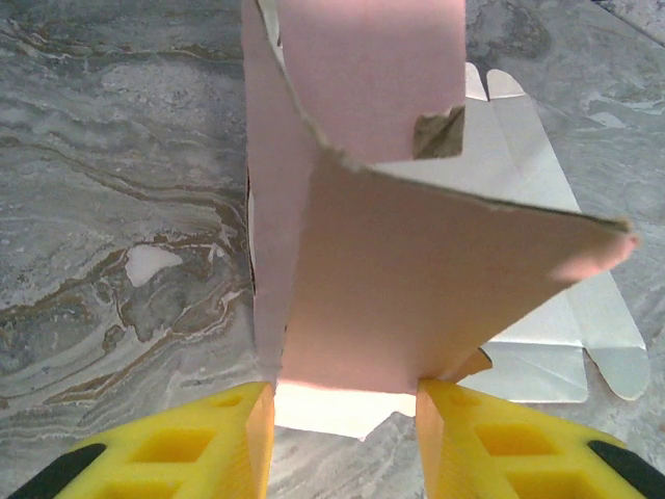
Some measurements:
distance camera the spot at column 558, row 348
A) 43 cm
B) 4 cm
C) 9 cm
D) 20 cm
=> D) 20 cm
Is it more than 8.7 cm from the camera to the spot at column 127, row 131?
A) Yes
B) No
=> A) Yes
How far away does the spot at column 430, row 450 sit from the point where this was shot?
A) 8 cm
B) 14 cm
C) 23 cm
D) 40 cm
=> A) 8 cm
What's the distance to the spot at column 421, row 122 from the camera position?
A) 53 cm
B) 13 cm
C) 26 cm
D) 6 cm
=> D) 6 cm
What's the depth of the spot at column 531, row 280 in this frame?
A) 9 cm
B) 6 cm
=> B) 6 cm
What's the camera depth reading for the spot at column 29, row 182?
A) 10 cm
B) 5 cm
C) 32 cm
D) 18 cm
=> D) 18 cm
I'd like the distance from the camera to the spot at column 152, row 173.
A) 13 cm
B) 19 cm
=> B) 19 cm
how far is the spot at column 531, row 280 from the spot at column 152, row 173 in real life
A) 30 cm
B) 18 cm
=> B) 18 cm
